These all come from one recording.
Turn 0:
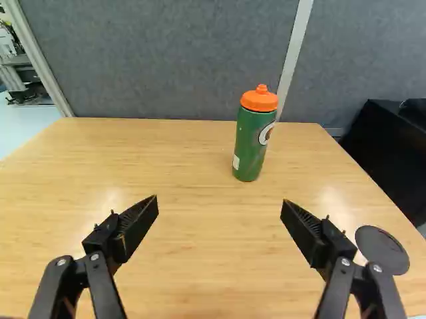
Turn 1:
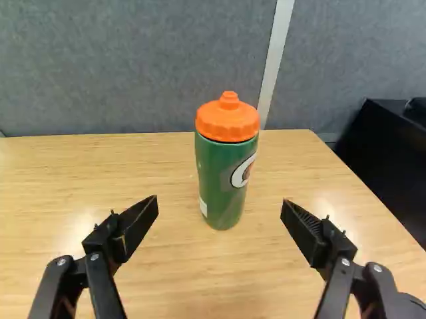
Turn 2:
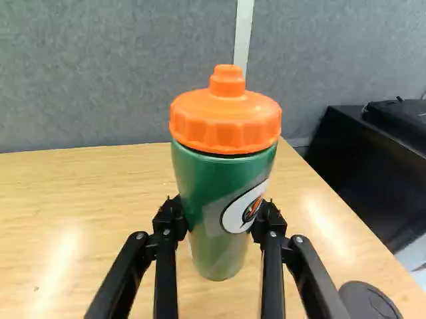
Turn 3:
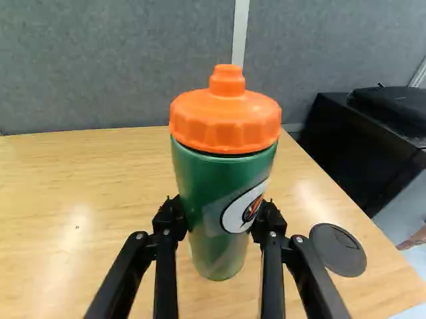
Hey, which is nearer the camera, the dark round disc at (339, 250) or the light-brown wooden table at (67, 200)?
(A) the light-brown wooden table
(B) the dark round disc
B
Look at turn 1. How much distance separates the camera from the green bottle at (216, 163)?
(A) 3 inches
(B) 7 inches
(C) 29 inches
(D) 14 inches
B
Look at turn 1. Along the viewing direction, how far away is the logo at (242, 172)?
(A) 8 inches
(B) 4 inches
A
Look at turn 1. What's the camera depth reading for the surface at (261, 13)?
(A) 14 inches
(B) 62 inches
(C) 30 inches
A
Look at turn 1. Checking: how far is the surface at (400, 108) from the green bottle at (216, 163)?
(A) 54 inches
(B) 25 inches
B
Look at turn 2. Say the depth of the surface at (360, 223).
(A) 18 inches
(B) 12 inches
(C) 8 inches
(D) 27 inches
B
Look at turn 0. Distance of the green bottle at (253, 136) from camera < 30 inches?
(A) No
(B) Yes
B
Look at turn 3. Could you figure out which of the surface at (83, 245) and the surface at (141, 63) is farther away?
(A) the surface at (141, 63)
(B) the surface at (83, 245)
A
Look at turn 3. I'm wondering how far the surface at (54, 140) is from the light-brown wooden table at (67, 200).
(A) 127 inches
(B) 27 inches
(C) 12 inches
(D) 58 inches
C
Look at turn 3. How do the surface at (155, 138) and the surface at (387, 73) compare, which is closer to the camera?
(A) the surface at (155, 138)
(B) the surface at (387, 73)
A
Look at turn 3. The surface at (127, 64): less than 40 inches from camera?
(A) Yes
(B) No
A
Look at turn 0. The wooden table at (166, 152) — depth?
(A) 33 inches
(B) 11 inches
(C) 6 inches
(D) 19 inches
D
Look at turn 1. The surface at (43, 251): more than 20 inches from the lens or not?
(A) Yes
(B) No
B
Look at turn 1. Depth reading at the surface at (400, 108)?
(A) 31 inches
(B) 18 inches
B
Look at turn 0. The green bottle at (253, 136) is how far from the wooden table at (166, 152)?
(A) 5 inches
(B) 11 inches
B
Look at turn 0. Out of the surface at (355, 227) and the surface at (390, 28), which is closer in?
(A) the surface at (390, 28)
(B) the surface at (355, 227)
B
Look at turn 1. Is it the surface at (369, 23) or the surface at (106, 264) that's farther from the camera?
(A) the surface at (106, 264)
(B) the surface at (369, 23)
B
